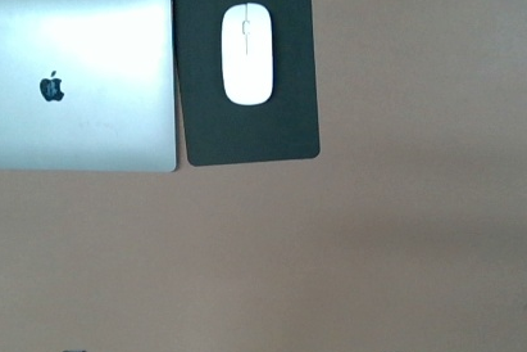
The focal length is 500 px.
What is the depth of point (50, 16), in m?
0.58
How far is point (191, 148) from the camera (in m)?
0.61
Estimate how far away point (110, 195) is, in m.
0.63
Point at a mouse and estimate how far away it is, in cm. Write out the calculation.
Location: (245, 23)
Edges: (247, 3), (247, 104)
Apparent size = 104 - 3 = 101 px
Physical size: about 11.5 cm
Distance = focal length * physical size / apparent size = 500 * 11.5 / 101 = 56.9 cm
